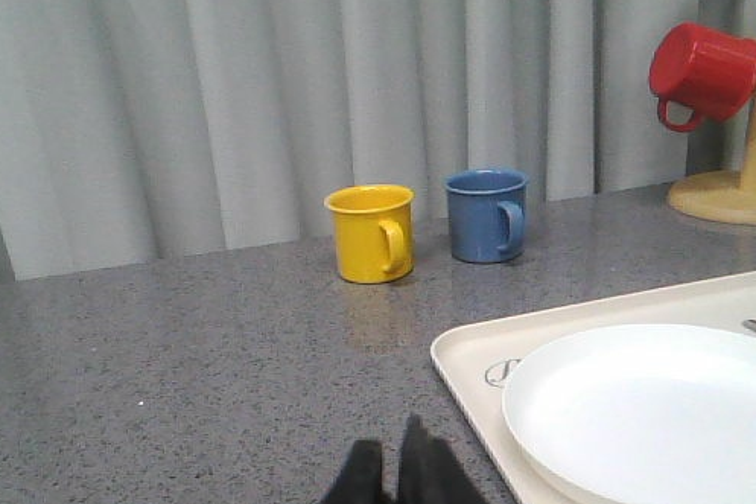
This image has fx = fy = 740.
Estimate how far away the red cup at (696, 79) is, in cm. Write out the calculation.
Actual size ≈ 9.0 cm
Endpoints: (652, 67), (750, 95)
Size in pixels = √((750 - 652)² + (95 - 67)²) = 102 px
Depth = focal length × actual size / size in pixels = 740 × 9.0 / 102 = 65.3 cm
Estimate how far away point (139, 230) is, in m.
0.726
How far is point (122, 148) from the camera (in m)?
0.692
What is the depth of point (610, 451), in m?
0.394
